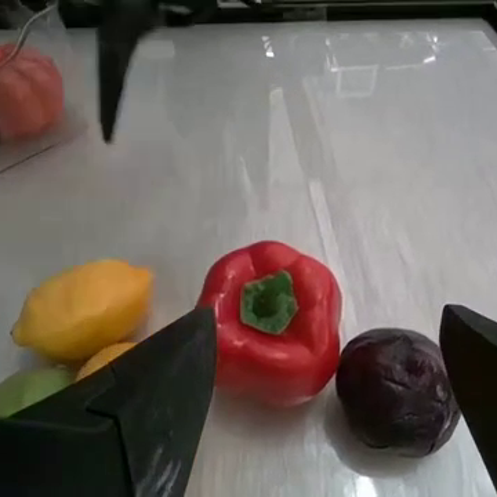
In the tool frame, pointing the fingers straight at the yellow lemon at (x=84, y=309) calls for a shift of 118 millimeters to the left and 55 millimeters down.
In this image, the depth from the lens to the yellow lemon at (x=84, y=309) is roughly 234 millimeters.
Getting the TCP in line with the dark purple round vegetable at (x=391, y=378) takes 36 millimeters to the right and 73 millimeters down.
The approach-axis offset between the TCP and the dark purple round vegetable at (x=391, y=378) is 80 millimeters.
